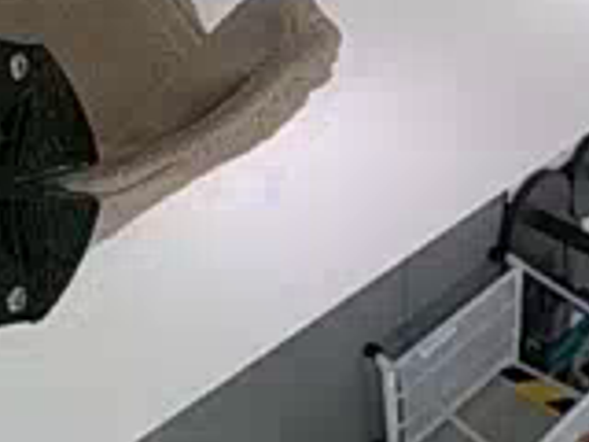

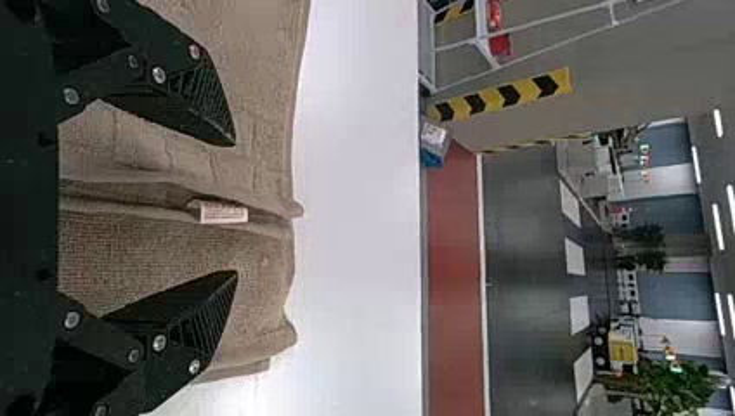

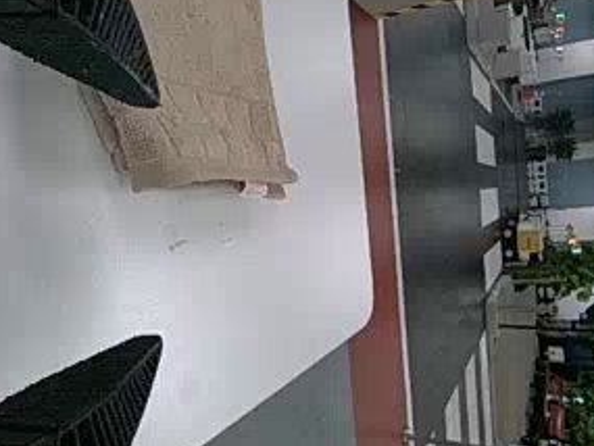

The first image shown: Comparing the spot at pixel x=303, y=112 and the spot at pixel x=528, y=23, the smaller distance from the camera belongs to the spot at pixel x=303, y=112.
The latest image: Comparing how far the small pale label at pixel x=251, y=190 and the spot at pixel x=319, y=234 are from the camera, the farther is the spot at pixel x=319, y=234.
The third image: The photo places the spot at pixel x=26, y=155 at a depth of 230 mm.
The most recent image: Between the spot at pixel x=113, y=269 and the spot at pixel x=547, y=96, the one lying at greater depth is the spot at pixel x=547, y=96.
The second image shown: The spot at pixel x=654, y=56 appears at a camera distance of 1662 mm.
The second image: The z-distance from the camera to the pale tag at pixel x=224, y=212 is 218 mm.
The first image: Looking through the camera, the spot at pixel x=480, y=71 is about 551 mm away.
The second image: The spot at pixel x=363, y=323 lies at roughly 347 mm from the camera.
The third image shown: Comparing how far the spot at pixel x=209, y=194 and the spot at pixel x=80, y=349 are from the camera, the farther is the spot at pixel x=209, y=194.
